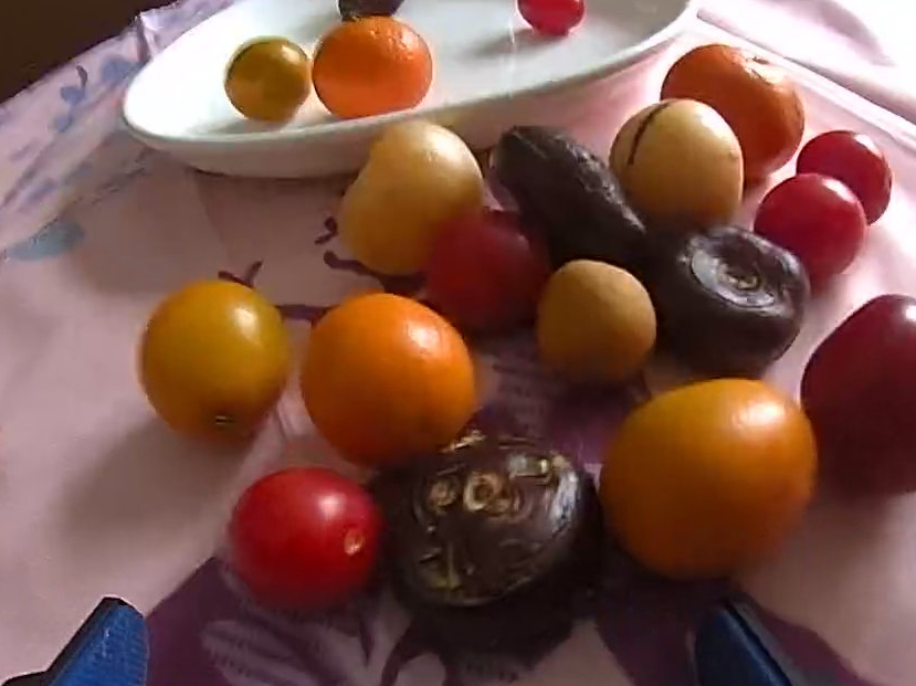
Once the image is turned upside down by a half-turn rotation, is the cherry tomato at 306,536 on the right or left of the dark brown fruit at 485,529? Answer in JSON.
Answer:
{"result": "right"}
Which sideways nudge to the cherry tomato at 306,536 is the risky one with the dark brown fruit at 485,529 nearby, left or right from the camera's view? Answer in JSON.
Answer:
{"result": "right"}
